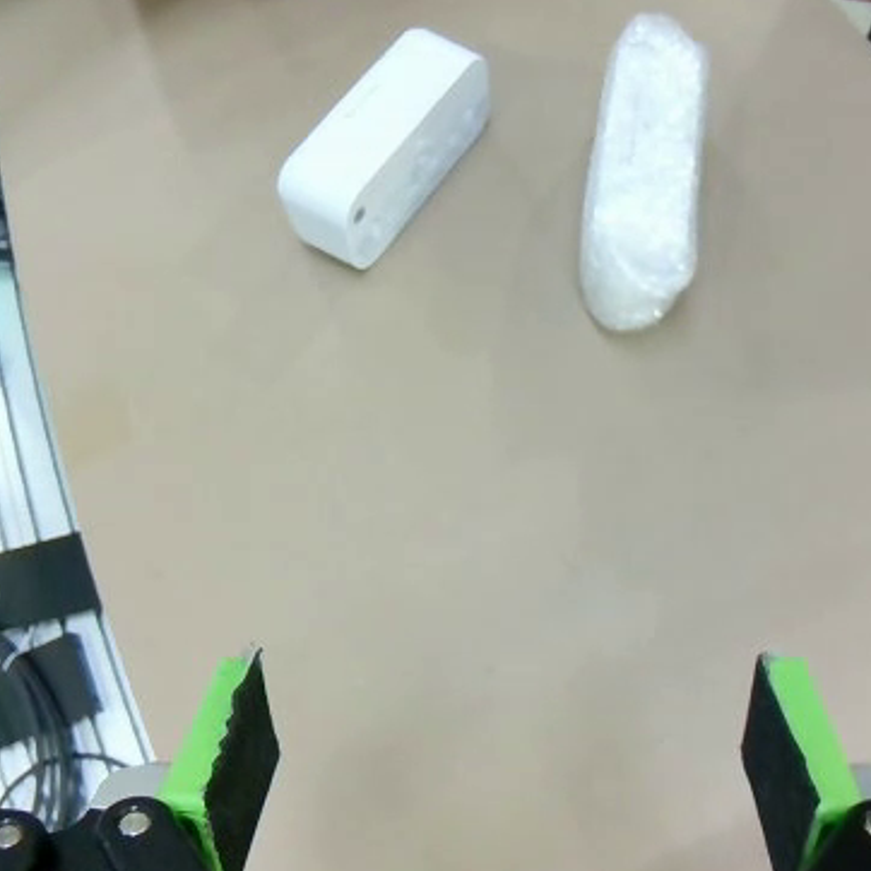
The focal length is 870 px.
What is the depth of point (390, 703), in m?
0.409
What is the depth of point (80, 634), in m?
0.567
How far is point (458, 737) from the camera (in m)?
0.402
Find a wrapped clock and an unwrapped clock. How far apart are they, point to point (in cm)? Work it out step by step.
Wrapped clock: at (643, 174), depth: about 41.1 cm
Unwrapped clock: at (386, 145), depth: about 43.7 cm
Offset across the image: about 13.1 cm
Depth offset = 43.7 - 41.1 = 2.6 cm
Total distance = sqrt(offset across the image^2 + depth offset^2) = sqrt(13.1^2 + 2.6^2) = 13.4 cm
